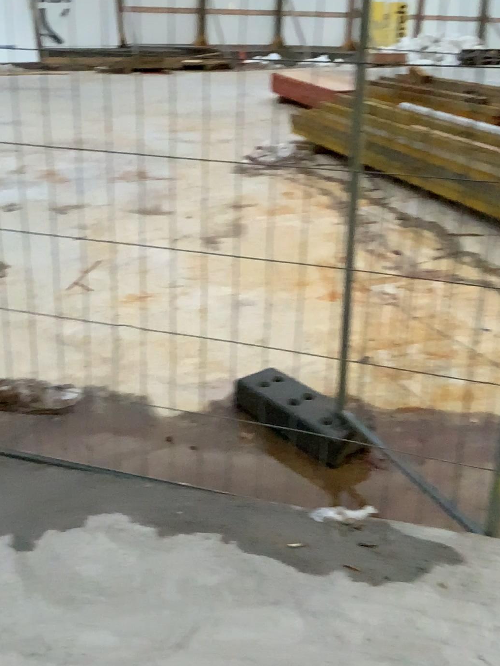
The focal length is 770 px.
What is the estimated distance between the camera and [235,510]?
2.55m

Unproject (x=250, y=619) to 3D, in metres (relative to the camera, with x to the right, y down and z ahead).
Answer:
(0.00, 0.75, 2.08)

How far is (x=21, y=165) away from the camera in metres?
2.53

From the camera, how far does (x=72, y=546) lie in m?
2.36

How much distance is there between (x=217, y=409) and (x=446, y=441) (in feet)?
3.37

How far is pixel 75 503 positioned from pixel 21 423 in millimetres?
832

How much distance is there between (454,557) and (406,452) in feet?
3.20

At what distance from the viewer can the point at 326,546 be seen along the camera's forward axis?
2.37m

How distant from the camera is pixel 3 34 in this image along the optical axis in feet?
7.67

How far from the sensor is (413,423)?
3522 millimetres

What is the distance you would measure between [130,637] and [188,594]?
0.69 ft

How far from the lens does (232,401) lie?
141 inches

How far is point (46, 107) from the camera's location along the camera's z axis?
2439mm

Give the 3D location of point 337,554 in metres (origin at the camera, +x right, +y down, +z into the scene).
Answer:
(0.26, 0.65, 2.34)

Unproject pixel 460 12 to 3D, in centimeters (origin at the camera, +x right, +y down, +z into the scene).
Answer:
(54, -82, 195)

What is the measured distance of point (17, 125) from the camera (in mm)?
2458

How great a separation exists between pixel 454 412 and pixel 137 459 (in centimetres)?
149
